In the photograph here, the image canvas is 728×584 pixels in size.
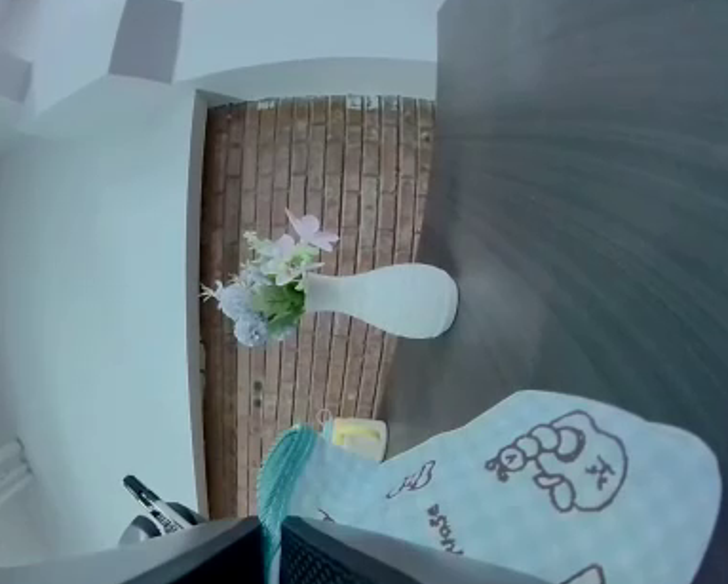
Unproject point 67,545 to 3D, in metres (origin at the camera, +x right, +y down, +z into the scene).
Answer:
(-1.993, 1.675, 0.756)

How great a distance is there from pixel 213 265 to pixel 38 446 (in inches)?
61.74

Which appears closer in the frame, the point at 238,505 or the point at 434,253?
the point at 434,253

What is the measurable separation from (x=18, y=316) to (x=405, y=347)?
1825mm

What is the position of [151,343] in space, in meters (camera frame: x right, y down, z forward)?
(-0.767, 0.152, 0.850)

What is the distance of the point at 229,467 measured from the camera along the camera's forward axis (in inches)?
38.50

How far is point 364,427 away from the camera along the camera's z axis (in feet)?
2.161

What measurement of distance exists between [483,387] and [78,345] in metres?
1.429

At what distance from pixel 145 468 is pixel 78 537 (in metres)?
1.138

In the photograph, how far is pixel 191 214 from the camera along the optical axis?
0.889 meters

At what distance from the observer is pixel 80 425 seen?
815mm

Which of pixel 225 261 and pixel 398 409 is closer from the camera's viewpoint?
pixel 398 409

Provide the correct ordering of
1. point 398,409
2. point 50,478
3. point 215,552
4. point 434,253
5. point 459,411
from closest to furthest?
point 215,552 < point 459,411 < point 434,253 < point 398,409 < point 50,478

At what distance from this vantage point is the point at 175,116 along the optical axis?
872 millimetres

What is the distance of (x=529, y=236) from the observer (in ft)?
0.829

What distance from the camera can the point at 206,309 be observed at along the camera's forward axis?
38.98 inches

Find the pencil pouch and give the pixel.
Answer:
(569, 510)

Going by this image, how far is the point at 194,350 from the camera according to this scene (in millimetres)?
905
